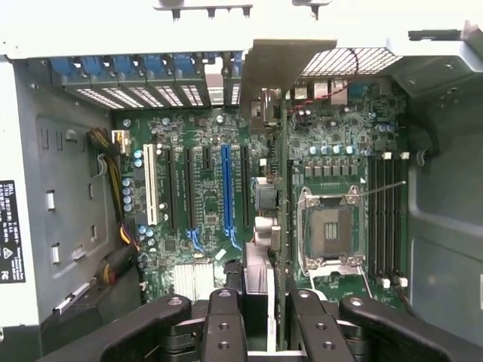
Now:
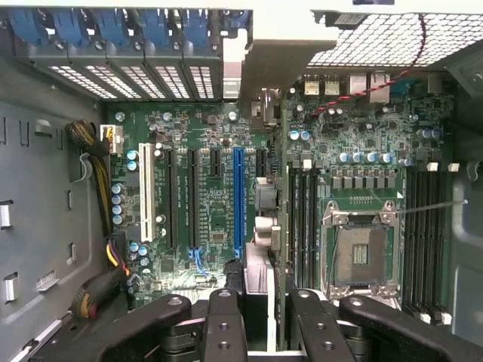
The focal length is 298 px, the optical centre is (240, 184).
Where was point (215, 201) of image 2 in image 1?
[208, 190]
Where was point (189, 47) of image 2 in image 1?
[179, 73]
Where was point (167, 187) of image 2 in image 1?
[168, 180]
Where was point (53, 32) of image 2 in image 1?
[79, 65]
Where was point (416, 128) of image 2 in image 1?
[375, 124]
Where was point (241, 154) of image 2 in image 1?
[228, 151]
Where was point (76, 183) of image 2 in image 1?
[95, 178]
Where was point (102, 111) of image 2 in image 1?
[111, 118]
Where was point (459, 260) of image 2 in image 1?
[414, 233]
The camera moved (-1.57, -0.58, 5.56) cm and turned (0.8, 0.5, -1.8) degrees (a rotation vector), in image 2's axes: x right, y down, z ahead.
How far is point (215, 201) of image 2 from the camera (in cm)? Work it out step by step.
Same point in image 1: (208, 190)
Lens distortion: small
Corrected for the turn = (208, 190) rotated by (-0.8, -0.5, 1.8) degrees = (205, 193)
Parallax in x = 205 − 215 = -10 px
Pixels from centre = 205 − 240 = -35 px
Depth = (focal length × move right − pixels from centre × move ahead) ÷ parallax = (298 × (-1.57) − (-35) × 5.56) ÷ (-10) = (-467.86 − (-194.6)) ÷ (-10) = -273.26 ÷ (-10) = 27.3 cm
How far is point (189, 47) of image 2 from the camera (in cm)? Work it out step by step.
Same point in image 1: (179, 73)
Lens distortion: small
Corrected for the turn = (179, 73) rotated by (-0.8, -0.5, 1.8) degrees = (180, 76)
Parallax in y = 76 − 47 = 29 px
Pixels from centre = 76 − 184 = -108 px
Depth = (focal length × move down − pixels from centre × move ahead) ÷ parallax = (298 × (-0.58) − (-108) × 5.56) ÷ 29 = (-172.84 − (-600.48)) ÷ 29 = 427.64 ÷ 29 = 14.7 cm
